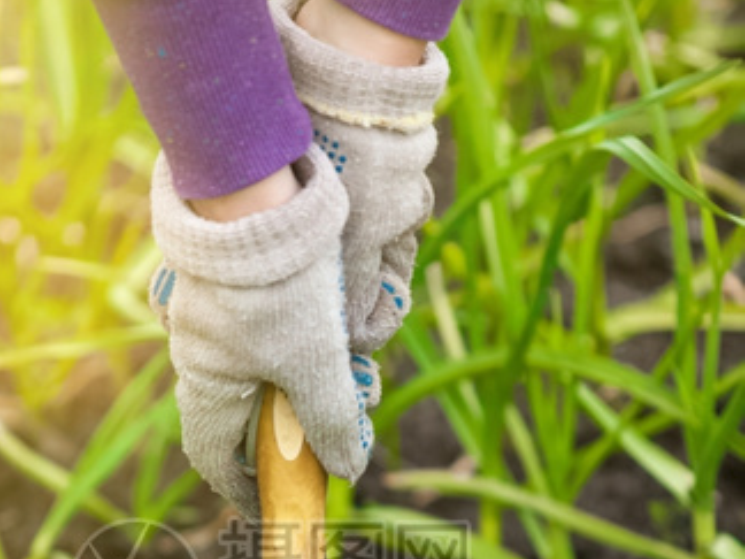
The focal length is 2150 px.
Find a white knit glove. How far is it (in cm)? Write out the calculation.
Pixel: (260, 327)
Edges: (247, 217), (256, 516)
Apparent size = √((256 − 247)² + (516 − 217)²) = 299 px
Physical size ≈ 12.0 cm
Distance = focal length × physical size / apparent size = 2150 × 12.0 / 299 = 86.3 cm
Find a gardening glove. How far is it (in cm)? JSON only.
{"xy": [371, 159], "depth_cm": 88.0}
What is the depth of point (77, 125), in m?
1.42
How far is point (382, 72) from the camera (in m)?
0.86
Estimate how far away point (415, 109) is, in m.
0.88
